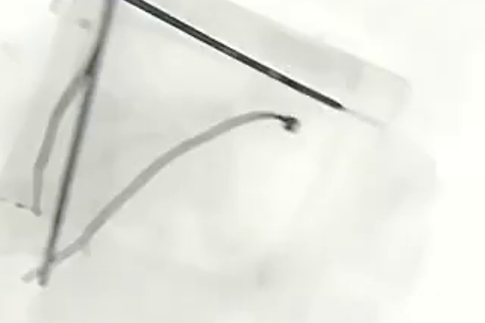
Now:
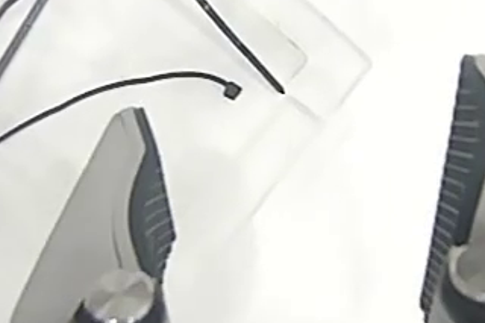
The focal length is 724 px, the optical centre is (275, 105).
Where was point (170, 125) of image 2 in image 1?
[242, 172]
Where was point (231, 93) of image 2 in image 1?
[289, 125]
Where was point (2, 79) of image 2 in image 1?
[74, 175]
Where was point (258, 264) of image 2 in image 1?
[363, 278]
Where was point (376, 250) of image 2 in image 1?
[483, 237]
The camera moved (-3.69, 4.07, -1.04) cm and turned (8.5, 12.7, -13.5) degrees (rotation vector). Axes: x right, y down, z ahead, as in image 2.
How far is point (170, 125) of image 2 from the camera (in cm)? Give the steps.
Same point in image 1: (242, 172)
Lens distortion: small
Without the rotation = (242, 172) rotated by (-8.5, -12.7, 13.5) degrees = (46, 257)
Disparity in y = 257 - 125 = 132 px
Pixels from centre = 257 - 105 = 152 px
Depth = (focal length * move down - pixels from centre * move ahead) / disparity = (724 * 4.07 - 152 * (-1.04)) / 132 = (2946.68 - (-158.08)) / 132 = 3104.76 / 132 = 23.5 cm
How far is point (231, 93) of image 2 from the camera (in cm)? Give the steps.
Same point in image 1: (289, 125)
Lens distortion: small
Without the rotation = (289, 125) rotated by (-8.5, -12.7, 13.5) degrees = (108, 218)
Disparity in y = 218 - 93 = 125 px
Pixels from centre = 218 - 105 = 113 px
Depth = (focal length * move down - pixels from centre * move ahead) / disparity = (724 * 4.07 - 113 * (-1.04)) / 125 = (2946.68 - (-117.52)) / 125 = 3064.2 / 125 = 24.5 cm
